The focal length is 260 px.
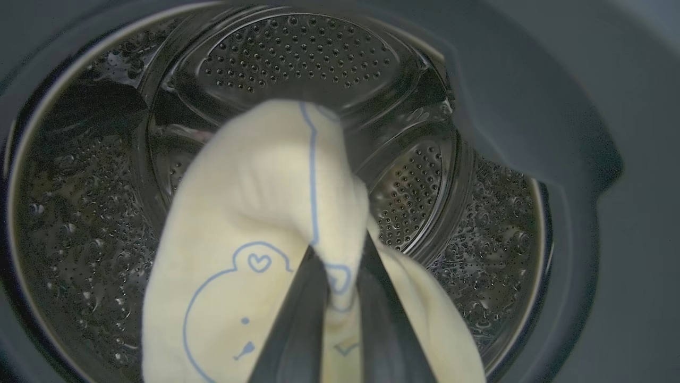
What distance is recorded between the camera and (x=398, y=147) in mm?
406

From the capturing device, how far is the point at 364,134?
0.39 metres

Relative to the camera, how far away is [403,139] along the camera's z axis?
0.40m

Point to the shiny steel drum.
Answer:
[303,52]
